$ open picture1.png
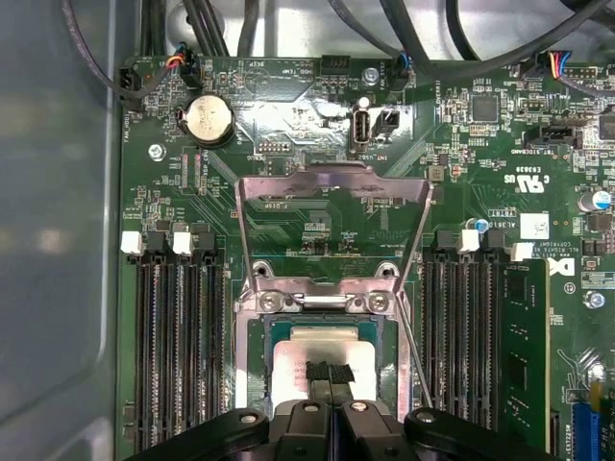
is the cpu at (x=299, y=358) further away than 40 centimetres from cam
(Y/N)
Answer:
N
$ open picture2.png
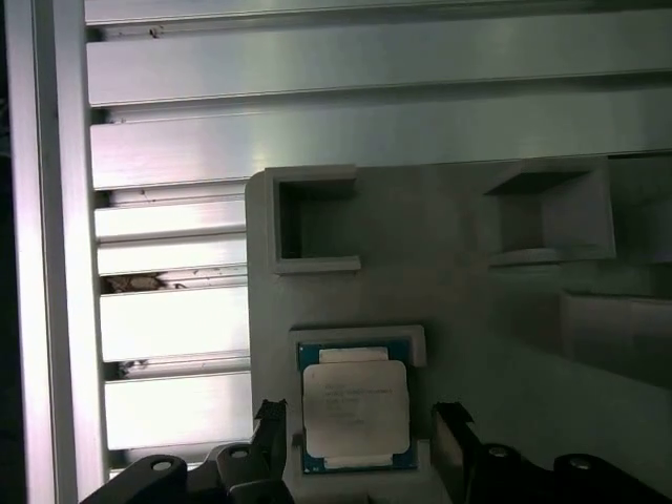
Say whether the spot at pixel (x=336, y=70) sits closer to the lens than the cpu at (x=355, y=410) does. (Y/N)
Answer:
N
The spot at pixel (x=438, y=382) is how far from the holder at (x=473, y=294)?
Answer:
4.3 centimetres
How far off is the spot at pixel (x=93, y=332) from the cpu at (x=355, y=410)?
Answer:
12.4 centimetres
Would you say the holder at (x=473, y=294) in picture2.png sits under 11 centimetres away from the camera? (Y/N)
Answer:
N
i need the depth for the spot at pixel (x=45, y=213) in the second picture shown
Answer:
19.1 centimetres
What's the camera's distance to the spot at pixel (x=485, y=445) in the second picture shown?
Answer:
11.1 centimetres
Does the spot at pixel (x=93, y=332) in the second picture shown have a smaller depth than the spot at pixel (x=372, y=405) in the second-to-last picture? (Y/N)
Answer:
N
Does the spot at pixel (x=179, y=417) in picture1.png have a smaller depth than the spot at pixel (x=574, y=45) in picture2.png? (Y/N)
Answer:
Y
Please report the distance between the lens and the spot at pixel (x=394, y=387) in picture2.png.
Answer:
17.0 centimetres
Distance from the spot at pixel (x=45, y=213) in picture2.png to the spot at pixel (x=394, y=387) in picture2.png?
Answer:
17.7 centimetres
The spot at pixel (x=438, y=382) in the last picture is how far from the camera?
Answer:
18.6 centimetres
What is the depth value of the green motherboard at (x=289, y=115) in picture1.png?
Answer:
17.1 centimetres
